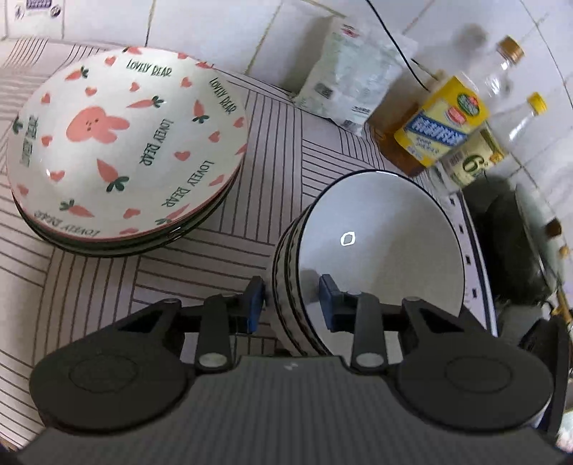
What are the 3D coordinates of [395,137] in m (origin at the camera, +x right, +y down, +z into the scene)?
(0.148, -0.122, 0.340)

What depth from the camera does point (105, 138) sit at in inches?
6.58

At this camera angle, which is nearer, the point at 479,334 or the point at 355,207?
the point at 479,334

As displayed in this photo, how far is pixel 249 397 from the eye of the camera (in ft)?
0.163

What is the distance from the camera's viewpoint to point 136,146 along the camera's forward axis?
6.99 inches

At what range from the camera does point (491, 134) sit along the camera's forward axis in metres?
0.297

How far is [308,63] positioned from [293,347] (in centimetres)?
32.7

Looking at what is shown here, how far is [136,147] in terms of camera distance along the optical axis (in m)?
0.178

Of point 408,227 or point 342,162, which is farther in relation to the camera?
point 342,162

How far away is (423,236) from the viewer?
0.546 ft

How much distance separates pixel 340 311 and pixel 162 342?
6.5cm

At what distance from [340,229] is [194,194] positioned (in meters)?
0.096

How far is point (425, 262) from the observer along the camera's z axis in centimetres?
16.4

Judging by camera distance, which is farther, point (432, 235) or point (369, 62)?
point (369, 62)

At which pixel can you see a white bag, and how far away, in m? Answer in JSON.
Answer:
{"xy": [351, 82], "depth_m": 0.272}

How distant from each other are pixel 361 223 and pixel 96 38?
0.405 metres

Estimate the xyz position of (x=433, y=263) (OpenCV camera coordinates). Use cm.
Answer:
(9.6, 2.6, 15.9)

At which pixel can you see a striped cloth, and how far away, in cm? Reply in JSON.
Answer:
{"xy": [90, 286], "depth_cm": 14.2}

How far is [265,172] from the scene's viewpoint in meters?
0.252
